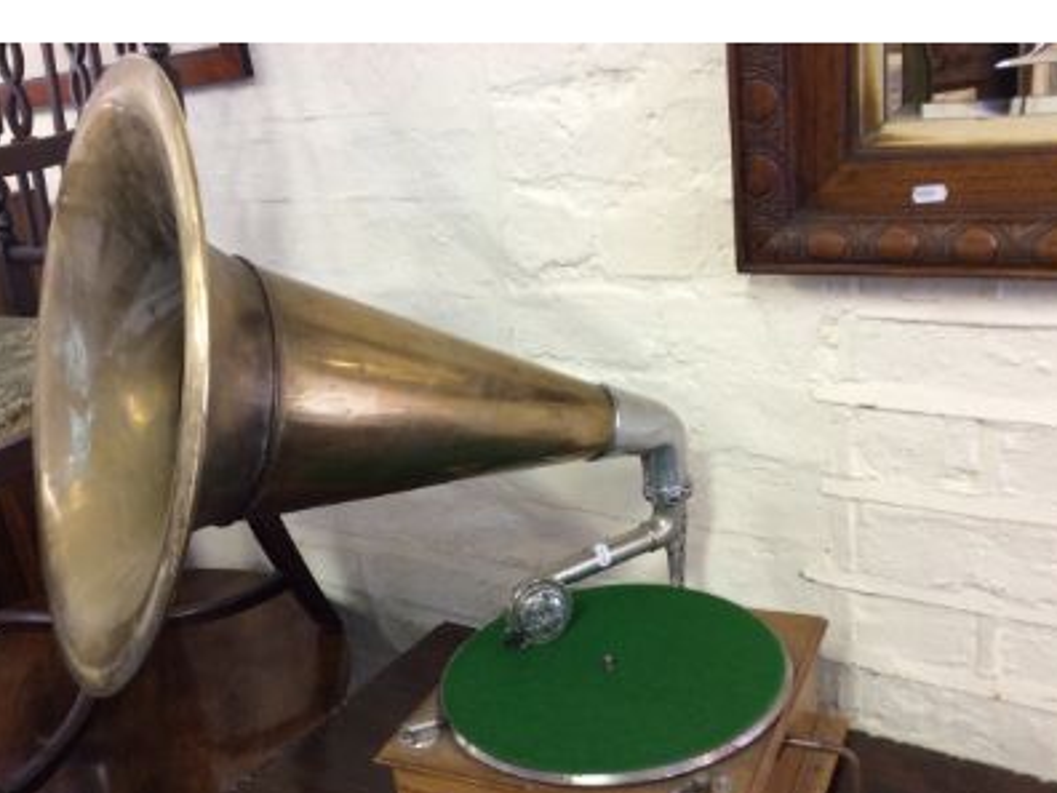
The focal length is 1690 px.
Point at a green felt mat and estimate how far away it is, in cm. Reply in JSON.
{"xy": [628, 703], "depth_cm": 122.6}
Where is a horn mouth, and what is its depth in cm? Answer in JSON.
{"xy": [121, 377], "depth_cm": 134.9}
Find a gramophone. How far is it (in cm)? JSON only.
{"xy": [356, 409], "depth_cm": 121.8}
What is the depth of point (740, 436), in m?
1.438
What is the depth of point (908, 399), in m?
1.323
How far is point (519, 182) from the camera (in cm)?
147.0
